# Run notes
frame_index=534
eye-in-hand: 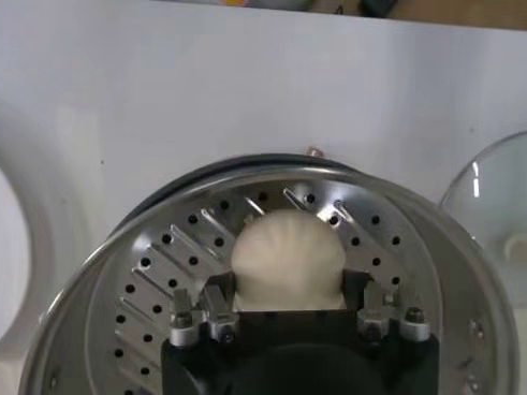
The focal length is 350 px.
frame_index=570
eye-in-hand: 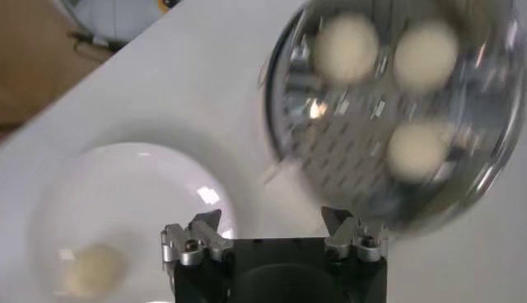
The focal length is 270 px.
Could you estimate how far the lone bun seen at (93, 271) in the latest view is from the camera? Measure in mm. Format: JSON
{"answer_mm": 436}
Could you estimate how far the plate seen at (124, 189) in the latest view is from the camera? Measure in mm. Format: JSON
{"answer_mm": 438}
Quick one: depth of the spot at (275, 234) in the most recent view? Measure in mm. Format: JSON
{"answer_mm": 509}
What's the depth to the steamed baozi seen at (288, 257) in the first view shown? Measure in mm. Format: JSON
{"answer_mm": 217}
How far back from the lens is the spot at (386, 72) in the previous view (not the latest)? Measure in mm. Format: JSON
{"answer_mm": 393}
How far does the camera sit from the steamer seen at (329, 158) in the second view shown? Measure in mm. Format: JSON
{"answer_mm": 350}
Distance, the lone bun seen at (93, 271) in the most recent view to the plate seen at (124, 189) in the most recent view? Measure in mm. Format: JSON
{"answer_mm": 142}
